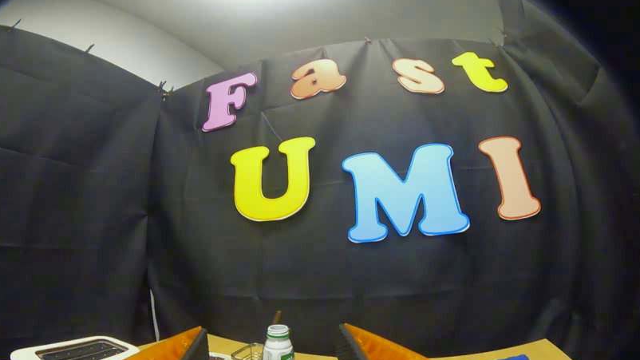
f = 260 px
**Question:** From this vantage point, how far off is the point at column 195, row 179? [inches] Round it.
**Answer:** 39in

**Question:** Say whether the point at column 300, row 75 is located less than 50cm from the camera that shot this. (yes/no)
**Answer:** no

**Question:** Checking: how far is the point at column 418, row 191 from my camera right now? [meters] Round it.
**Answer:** 0.74m

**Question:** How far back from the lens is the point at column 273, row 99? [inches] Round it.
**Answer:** 42in

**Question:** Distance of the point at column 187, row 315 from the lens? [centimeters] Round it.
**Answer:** 78cm

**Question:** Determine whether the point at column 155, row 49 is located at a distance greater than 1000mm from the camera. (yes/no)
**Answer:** yes

